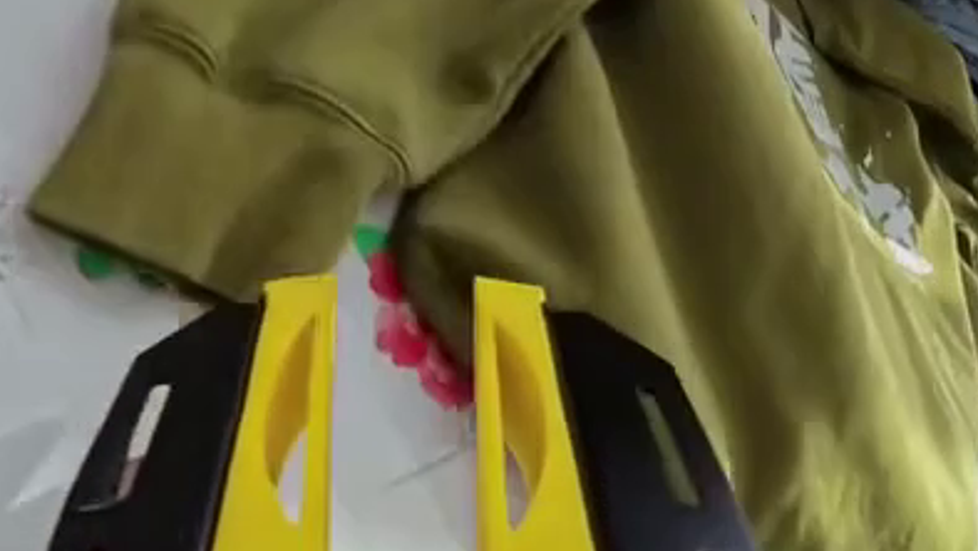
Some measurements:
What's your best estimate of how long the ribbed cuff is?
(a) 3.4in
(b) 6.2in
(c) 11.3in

(a)

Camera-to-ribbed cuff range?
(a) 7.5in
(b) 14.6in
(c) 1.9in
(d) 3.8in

(a)

